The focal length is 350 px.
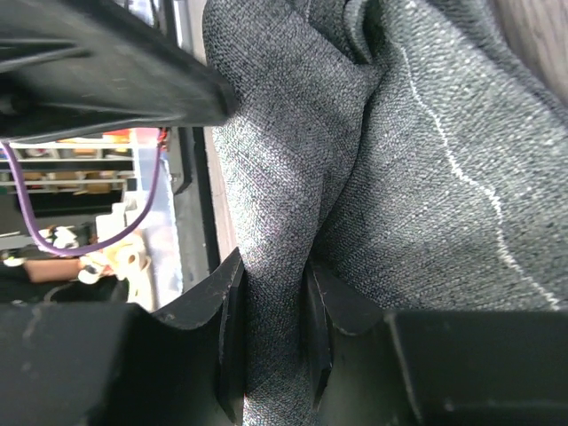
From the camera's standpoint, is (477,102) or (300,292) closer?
(477,102)

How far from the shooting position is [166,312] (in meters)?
0.076

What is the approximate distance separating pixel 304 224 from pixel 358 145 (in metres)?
0.033

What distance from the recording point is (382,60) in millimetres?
103

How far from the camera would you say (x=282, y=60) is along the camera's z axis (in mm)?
97

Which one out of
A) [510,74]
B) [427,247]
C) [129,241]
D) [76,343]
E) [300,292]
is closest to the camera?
[76,343]

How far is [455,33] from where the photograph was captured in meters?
0.083

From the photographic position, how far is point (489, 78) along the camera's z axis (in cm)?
7.7

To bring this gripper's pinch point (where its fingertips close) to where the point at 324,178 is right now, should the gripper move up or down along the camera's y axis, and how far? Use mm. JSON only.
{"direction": "up", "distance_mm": 29}

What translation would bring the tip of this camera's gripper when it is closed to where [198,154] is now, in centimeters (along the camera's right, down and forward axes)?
(-7.8, -7.1, 17.2)

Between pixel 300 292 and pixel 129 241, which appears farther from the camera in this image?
pixel 129 241

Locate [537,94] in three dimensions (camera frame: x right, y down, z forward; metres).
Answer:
(0.050, -0.024, 0.069)

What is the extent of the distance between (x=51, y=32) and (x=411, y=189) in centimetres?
9.9

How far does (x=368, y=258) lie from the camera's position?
0.118 m

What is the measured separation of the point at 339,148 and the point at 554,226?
2.33 inches

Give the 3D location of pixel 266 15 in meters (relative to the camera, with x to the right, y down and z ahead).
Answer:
(-0.005, -0.053, 0.093)

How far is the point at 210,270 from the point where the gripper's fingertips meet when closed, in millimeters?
178

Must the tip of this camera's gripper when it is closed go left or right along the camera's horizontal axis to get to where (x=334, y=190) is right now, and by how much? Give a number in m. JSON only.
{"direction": "right", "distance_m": 0.020}

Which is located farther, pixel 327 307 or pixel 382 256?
pixel 382 256

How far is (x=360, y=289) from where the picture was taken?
122 mm

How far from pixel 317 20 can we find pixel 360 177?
0.052 m

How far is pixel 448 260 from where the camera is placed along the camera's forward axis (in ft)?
0.296

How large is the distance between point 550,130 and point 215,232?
27.3 centimetres

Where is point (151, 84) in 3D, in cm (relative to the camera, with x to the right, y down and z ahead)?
(-3.4, -3.2, 8.6)

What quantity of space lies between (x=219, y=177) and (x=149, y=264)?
49.1 cm

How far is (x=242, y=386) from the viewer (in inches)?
4.12

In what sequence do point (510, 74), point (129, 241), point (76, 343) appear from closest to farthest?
point (76, 343)
point (510, 74)
point (129, 241)
